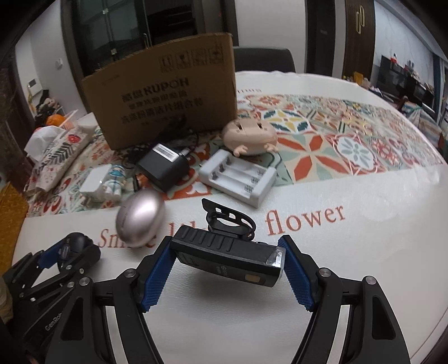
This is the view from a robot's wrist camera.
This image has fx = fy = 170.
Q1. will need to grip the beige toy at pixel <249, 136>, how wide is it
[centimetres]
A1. 6.5 cm.

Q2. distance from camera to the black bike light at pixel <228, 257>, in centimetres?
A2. 9.1 cm.

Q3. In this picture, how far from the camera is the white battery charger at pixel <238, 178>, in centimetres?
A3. 18.4 cm.

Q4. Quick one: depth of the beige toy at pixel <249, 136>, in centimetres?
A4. 18.3 cm.

